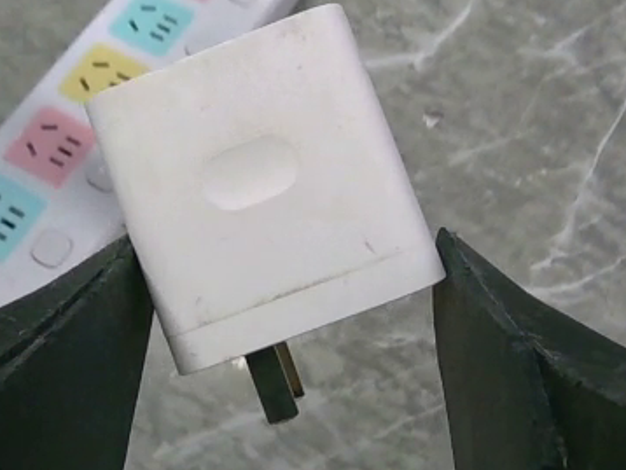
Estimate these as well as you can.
> For a robot that picked up the white square plug adapter, which way would it carry it to reach the white plastic power strip, left or right in the frame?
left
> Looking at this image, is the white square plug adapter too wide for a gripper whose fingers open to 25 mm?
Yes
> Is the white square plug adapter farther from the camera or closer to it than the white plastic power strip?
closer
